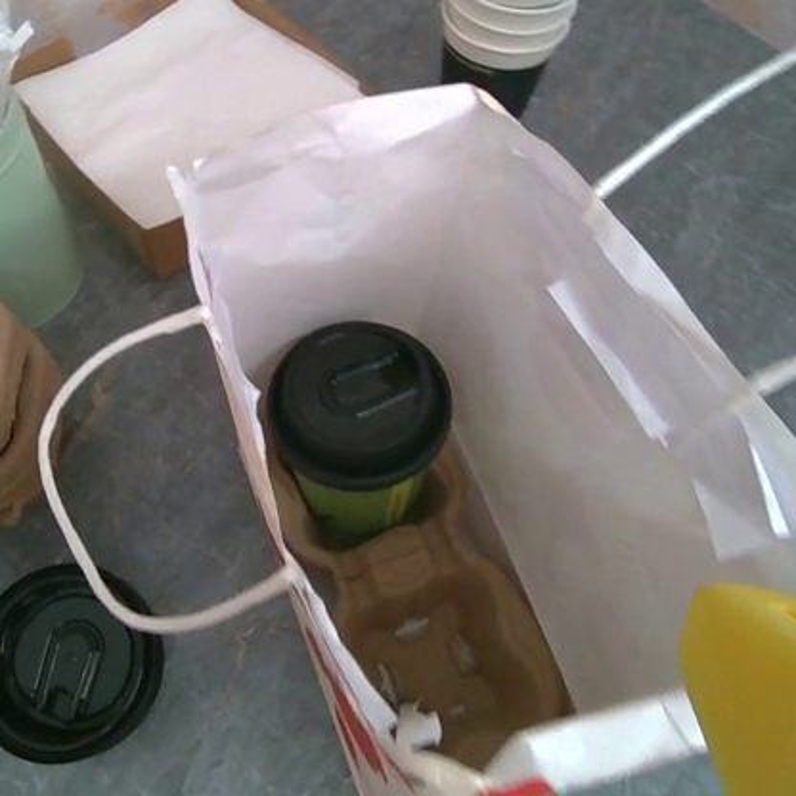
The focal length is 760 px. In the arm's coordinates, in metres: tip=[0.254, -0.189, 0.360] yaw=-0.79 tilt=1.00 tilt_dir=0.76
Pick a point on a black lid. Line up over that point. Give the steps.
Black lid: at (66, 680)
Where the gripper would land: (291, 752)
Gap right in the image ~ -0.113 m
Gap up in the image ~ 0.029 m
Image right, in the arm's axes = (cos(yaw), sin(yaw)) = (cos(-0.79), sin(-0.79)) = (0.704, -0.710)
Image up, in the arm's axes = (-sin(yaw), cos(yaw)) = (0.710, 0.704)
Move = gap right * image right + gap up * image up = -0.113 * (0.704, -0.710) + 0.029 * (0.710, 0.704) = (-0.059, 0.101) m
Target = tip + move = (0.254, -0.189) + (-0.059, 0.101) = (0.195, -0.088) m
Distance to move = sqrt((-0.059)**2 + 0.101**2) = 0.117 m
Already lined up (within 0.02 m)? 0.117 >= 0.02, so no
